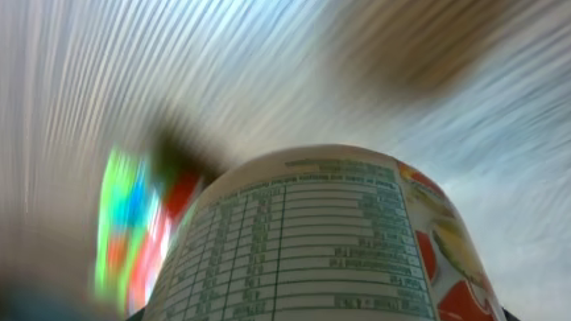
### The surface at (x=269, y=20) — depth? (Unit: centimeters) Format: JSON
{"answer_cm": 11.5}

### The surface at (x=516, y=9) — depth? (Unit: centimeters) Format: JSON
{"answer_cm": 8.8}

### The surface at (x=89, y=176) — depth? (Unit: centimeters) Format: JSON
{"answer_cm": 22.2}

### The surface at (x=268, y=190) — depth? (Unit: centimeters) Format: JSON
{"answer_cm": 7.8}

